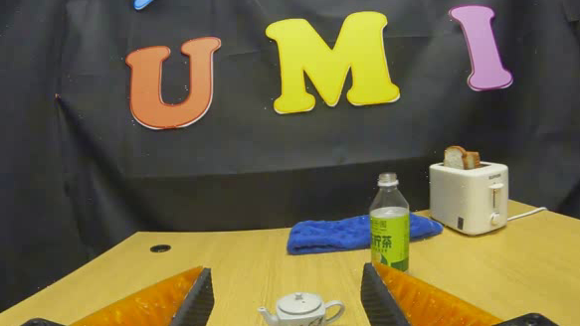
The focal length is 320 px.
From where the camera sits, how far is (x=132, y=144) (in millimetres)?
825

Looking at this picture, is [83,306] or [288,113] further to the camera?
[288,113]

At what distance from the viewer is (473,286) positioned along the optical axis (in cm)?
38.6

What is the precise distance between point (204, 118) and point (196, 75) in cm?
14.3

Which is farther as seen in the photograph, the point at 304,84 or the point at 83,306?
the point at 304,84

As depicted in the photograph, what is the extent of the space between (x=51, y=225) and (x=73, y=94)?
1.513ft

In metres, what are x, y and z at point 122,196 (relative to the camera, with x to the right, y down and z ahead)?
(-0.493, 0.120, 0.848)

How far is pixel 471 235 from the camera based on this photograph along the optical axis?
0.568 m

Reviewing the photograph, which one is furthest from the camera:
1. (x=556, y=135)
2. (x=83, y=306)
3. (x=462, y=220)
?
(x=556, y=135)

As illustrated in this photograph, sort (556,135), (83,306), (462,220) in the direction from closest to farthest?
(83,306) < (462,220) < (556,135)

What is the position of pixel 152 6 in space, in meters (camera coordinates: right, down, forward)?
(-0.436, -0.556, 0.824)

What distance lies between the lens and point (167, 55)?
2.693 feet

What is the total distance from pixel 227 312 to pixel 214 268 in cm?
17.2

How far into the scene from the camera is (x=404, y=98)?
2.452 feet

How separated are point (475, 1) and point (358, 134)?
1.849 ft

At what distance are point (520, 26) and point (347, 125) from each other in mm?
625

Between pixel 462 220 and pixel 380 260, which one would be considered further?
pixel 462 220

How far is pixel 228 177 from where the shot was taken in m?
0.802

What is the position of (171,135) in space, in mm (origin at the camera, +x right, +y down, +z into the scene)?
(-320, -81, 816)

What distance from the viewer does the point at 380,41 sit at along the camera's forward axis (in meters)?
0.745

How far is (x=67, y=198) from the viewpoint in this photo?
809 mm

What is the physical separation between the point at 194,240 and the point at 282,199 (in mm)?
250

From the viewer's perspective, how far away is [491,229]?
545 millimetres
